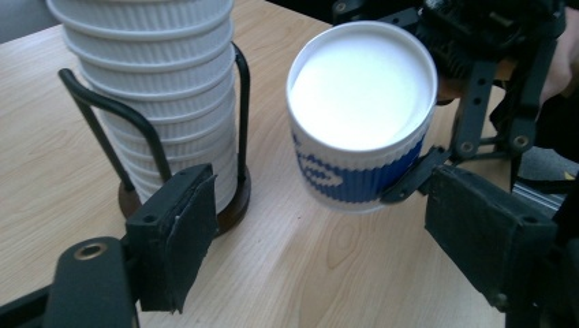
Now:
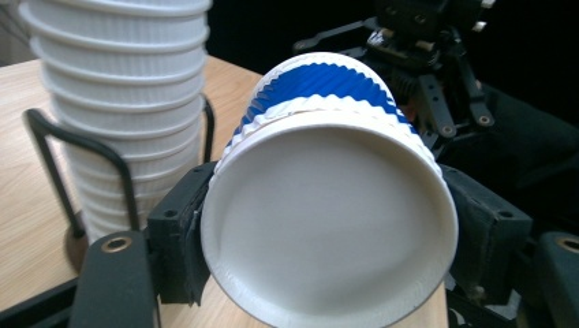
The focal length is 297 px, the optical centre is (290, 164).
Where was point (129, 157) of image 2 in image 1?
[155, 120]
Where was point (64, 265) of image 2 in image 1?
[119, 215]
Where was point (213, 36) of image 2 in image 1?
out of view
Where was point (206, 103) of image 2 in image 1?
[239, 57]
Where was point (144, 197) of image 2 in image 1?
[176, 159]
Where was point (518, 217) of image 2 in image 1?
on the gripper
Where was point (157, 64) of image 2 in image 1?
[171, 16]
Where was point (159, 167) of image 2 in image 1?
[188, 129]
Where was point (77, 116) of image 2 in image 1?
[100, 78]
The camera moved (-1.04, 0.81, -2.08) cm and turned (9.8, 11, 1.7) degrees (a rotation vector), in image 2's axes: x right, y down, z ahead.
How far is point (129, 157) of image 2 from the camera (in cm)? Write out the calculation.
In image 1: (155, 120)
Lens distortion: small
Without the rotation = (155, 120) rotated by (-9.8, -11, -1.7) degrees = (80, 174)
Parallax in x = 80 - 129 = -49 px
Pixels from centre = 80 - 290 = -210 px
Depth = (focal length * move right - pixels from centre * move ahead) / parallax = (297 * (-1.04) - (-210) * (-2.08)) / (-49) = (-308.88 - 436.8) / (-49) = -745.68 / (-49) = 15.2 cm
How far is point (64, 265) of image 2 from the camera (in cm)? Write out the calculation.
In image 1: (119, 215)
Lens distortion: small
Without the rotation = (119, 215) rotated by (-9.8, -11, -1.7) degrees = (23, 289)
Parallax in x = 23 - 64 = -41 px
Pixels from centre = 23 - 290 = -267 px
Depth = (focal length * move right - pixels from centre * move ahead) / parallax = (297 * (-1.04) - (-267) * (-2.08)) / (-41) = (-308.88 - 555.36) / (-41) = -864.24 / (-41) = 21.1 cm
